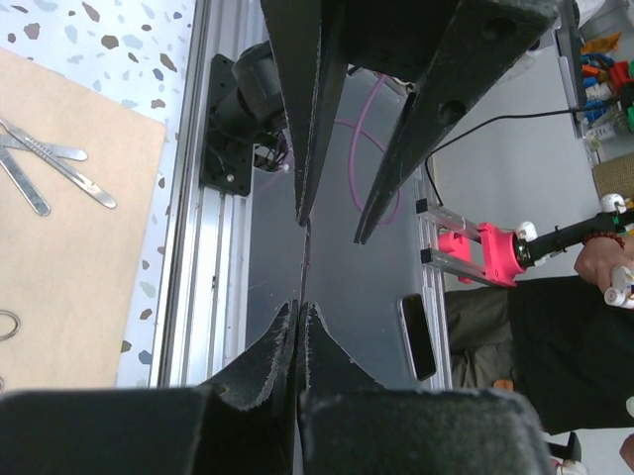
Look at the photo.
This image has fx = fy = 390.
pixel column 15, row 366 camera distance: 30.9 cm
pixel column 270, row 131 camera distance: 45.2 cm
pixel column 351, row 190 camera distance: 68.9 cm
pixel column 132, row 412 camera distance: 3.2 cm
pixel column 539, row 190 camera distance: 209.7 cm
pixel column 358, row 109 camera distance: 76.9 cm
